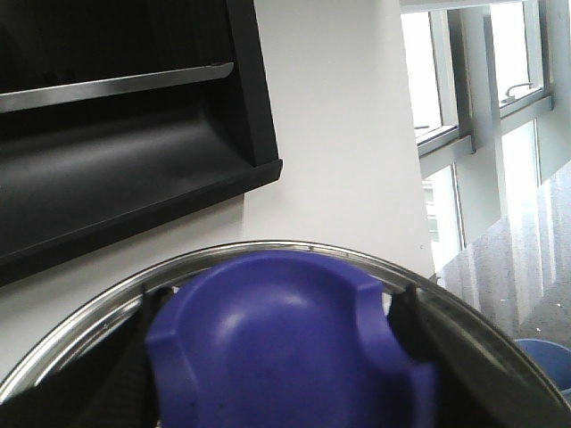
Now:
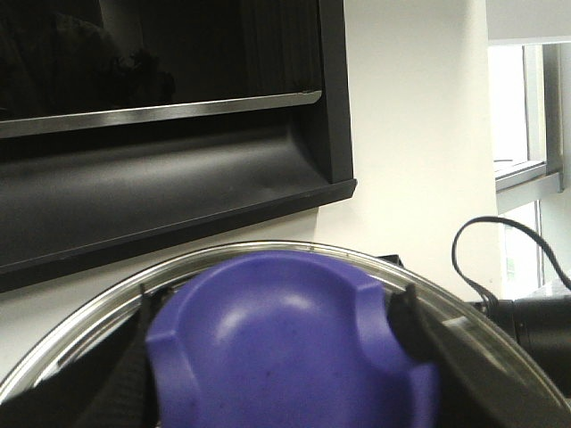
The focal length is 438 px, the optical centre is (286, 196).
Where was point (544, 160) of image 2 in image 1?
[456, 124]
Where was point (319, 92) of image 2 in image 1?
[231, 64]
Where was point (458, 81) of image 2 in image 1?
[375, 48]
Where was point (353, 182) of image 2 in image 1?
[279, 163]
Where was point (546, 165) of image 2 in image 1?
[458, 129]
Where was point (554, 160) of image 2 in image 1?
[465, 124]
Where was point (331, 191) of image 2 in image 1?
[255, 174]
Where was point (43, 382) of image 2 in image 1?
on the gripper
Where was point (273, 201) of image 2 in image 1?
[190, 192]
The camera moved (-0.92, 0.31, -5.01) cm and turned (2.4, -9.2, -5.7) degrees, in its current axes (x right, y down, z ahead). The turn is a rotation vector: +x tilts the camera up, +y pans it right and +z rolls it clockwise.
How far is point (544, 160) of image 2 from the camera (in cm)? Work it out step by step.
Same point in image 1: (456, 124)
Lens distortion: small
Without the rotation = (456, 124) rotated by (-2.4, 9.2, 5.7) degrees = (548, 160)
Disparity in x = 548 − 544 = 4 px, too small to triangulate
Depth by eye ≈ 160.5 cm
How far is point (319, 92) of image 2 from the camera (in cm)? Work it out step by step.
Same point in image 1: (231, 64)
Lens distortion: small
Without the rotation = (231, 64) rotated by (-2.4, 9.2, 5.7) degrees = (314, 83)
Disparity in y = 83 − 92 = -9 px, too small to triangulate
Depth by eye ≈ 47.7 cm
